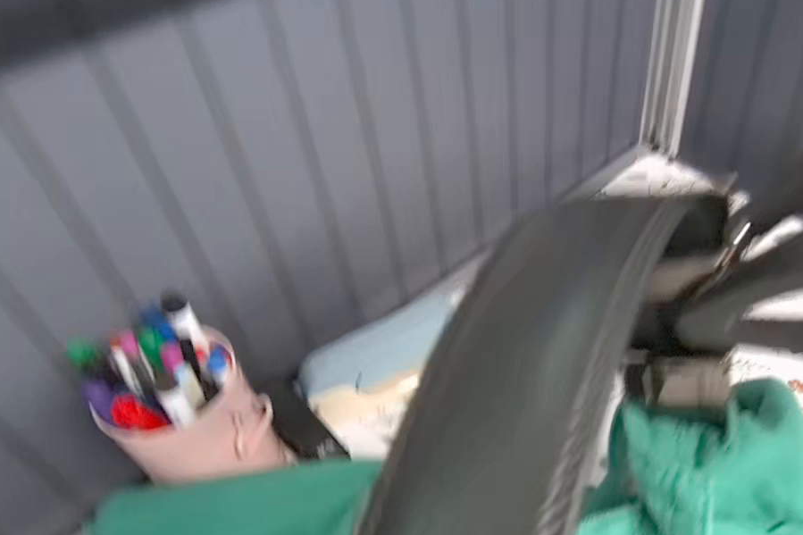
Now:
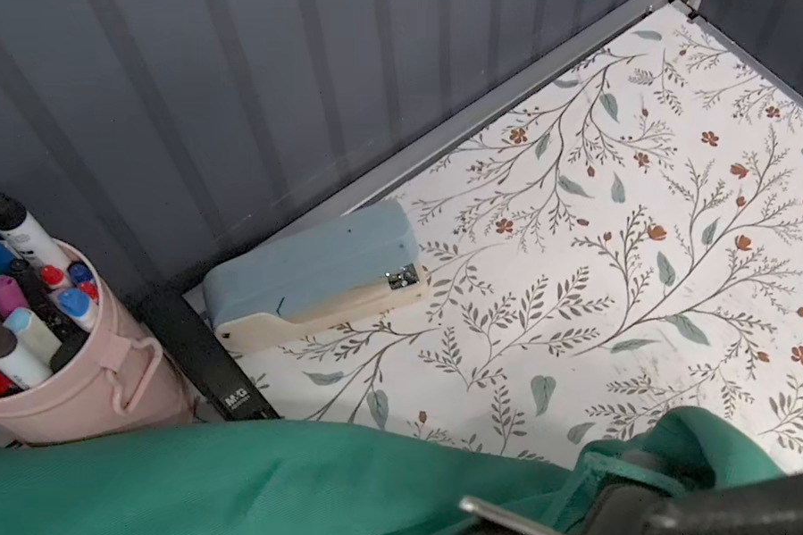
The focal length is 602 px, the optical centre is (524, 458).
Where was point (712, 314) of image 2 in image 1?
hidden
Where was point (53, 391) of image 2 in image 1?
[195, 431]
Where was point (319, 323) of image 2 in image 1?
[387, 396]
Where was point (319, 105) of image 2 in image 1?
[383, 243]
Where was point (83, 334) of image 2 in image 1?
[219, 391]
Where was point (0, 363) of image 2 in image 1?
[165, 403]
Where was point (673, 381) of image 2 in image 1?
hidden
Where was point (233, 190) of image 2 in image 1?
[320, 309]
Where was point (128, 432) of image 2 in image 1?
[243, 472]
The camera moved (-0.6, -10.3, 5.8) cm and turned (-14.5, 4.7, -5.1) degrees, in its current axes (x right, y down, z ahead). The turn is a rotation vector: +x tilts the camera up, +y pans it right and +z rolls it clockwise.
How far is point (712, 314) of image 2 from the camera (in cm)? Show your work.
In image 1: hidden, so can't triangulate
Depth: about 48.1 cm
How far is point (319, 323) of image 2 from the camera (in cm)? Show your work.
In image 1: (387, 396)
Lens distortion: small, but non-square pixels can throw off triangulation
Depth: about 43.4 cm
